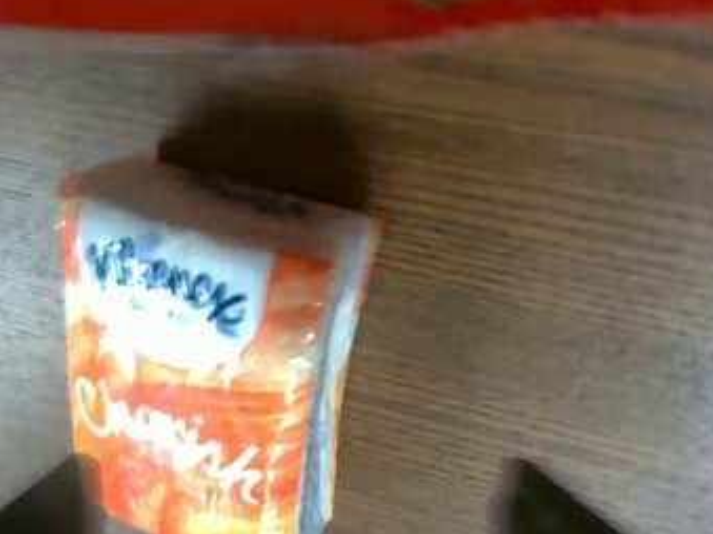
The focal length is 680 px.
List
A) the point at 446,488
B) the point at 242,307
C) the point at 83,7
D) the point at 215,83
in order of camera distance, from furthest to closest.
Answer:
the point at 446,488 → the point at 215,83 → the point at 242,307 → the point at 83,7

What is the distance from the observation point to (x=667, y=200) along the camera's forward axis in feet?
0.383

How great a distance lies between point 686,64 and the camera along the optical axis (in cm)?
10.8

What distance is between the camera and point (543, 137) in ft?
0.382

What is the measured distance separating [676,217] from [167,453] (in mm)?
95

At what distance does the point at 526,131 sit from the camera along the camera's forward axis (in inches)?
4.58

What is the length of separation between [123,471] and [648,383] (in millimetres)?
98

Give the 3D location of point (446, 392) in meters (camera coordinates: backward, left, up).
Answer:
(-0.141, -0.018, -0.025)

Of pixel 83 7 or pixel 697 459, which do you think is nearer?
pixel 83 7

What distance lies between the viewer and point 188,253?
10.3cm

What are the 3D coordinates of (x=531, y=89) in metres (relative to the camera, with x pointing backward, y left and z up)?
(-0.114, -0.028, 0.029)

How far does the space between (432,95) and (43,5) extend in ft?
0.226

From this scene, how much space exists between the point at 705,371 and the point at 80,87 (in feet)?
0.421

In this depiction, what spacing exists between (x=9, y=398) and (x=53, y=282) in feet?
0.134

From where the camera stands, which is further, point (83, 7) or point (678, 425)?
point (678, 425)

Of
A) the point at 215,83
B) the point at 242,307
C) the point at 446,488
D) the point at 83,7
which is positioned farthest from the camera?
the point at 446,488

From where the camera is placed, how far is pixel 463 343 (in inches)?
5.33

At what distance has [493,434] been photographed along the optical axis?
0.468ft

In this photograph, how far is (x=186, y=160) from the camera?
0.132 meters

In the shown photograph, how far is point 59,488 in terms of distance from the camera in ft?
0.258

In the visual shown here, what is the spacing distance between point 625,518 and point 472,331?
0.051 m

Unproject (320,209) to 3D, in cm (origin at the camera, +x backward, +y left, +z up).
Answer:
(-12.1, 0.7, 1.0)

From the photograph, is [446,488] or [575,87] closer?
[575,87]
